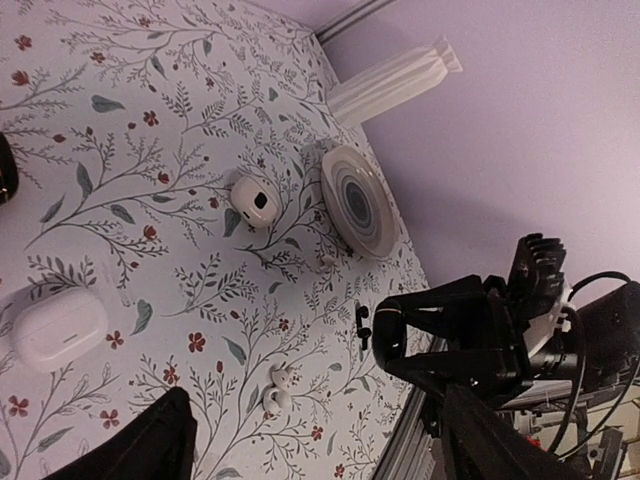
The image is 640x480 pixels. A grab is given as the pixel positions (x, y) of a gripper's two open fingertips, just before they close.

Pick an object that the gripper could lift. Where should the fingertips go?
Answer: [[235, 175], [262, 234]]

